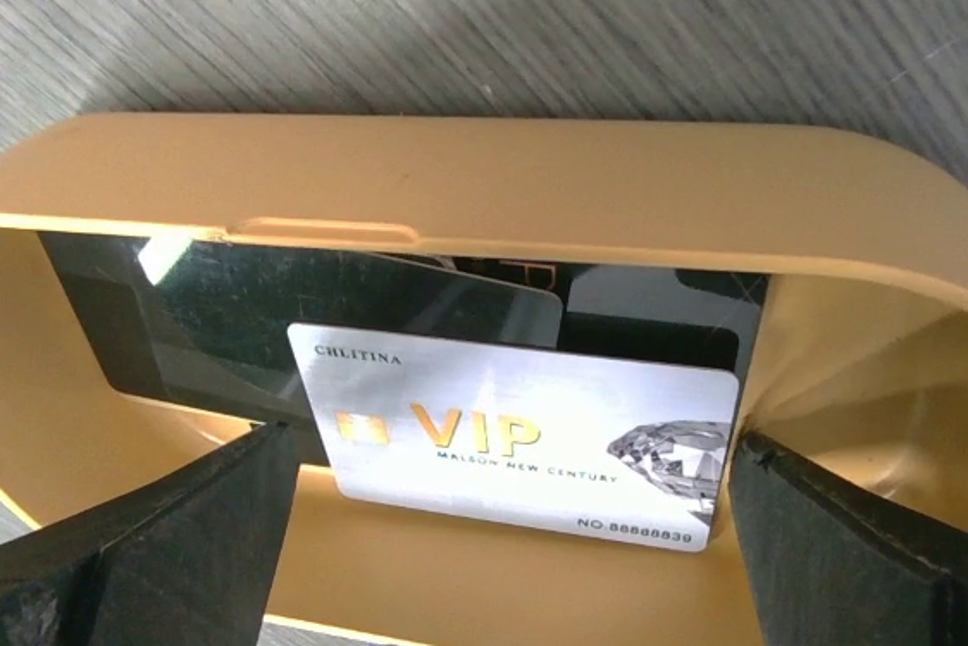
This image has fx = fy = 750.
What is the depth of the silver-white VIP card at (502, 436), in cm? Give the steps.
Real size ~ 8.4 cm
Endpoints: (316, 415), (724, 463)
Apparent size = sqrt((724 - 316)**2 + (463 - 415)**2) = 411 px
Depth = focal length * real size / apparent size = 750 * 8.4 / 411 = 15.3 cm
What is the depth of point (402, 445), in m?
0.158
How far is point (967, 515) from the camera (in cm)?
11.8
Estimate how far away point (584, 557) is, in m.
0.164
